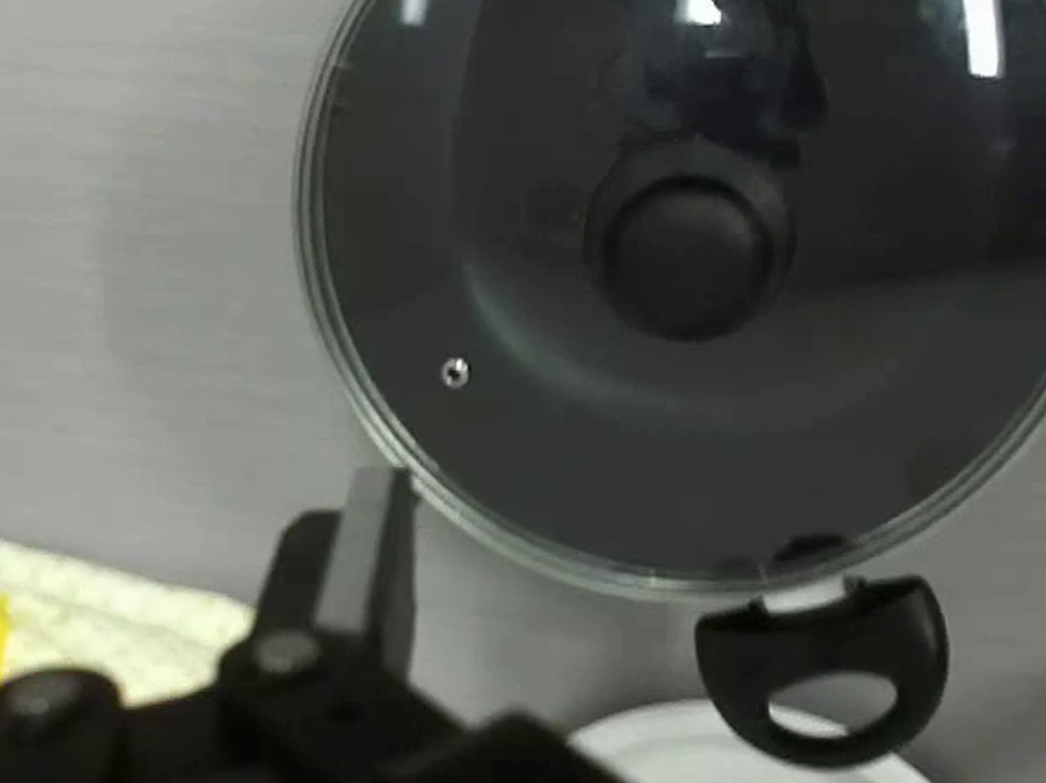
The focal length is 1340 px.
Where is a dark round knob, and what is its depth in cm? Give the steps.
Position in the image: (687, 240)
Endpoints: (601, 259), (774, 259)
Size in pixels = 774 - 601 = 173 px
Actual size ≈ 4.9 cm
Depth = focal length × actual size / size in pixels = 1340 × 4.9 / 173 = 38.0 cm
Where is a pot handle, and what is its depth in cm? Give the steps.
Position in the image: (864, 636)
Endpoints: (714, 706), (948, 649)
Size in pixels = √((948 - 714)² + (706 - 649)²) = 241 px
Actual size ≈ 8.1 cm
Depth = focal length × actual size / size in pixels = 1340 × 8.1 / 241 = 45.0 cm
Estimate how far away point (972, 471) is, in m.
0.419
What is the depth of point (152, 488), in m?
0.607
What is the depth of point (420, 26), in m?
0.426
